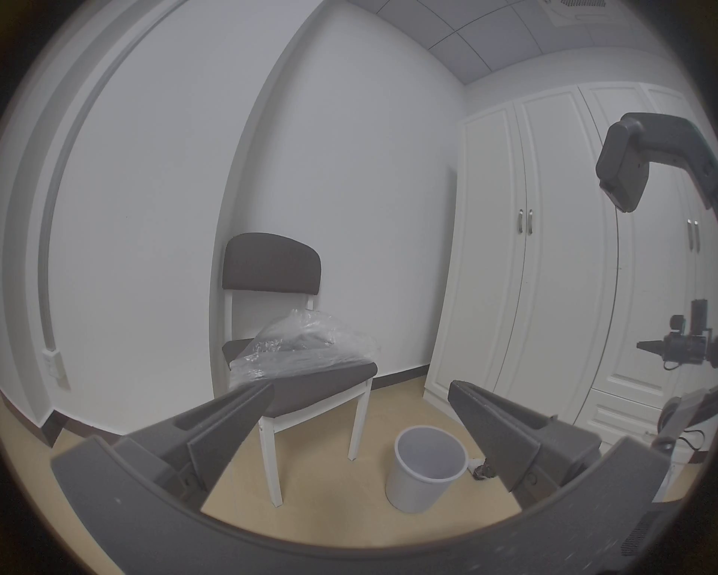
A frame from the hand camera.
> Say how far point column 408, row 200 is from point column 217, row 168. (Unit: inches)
about 38.2 inches
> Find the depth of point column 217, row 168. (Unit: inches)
about 14.8 inches
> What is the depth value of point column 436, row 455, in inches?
about 20.1 inches
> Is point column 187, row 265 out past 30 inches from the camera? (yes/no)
no
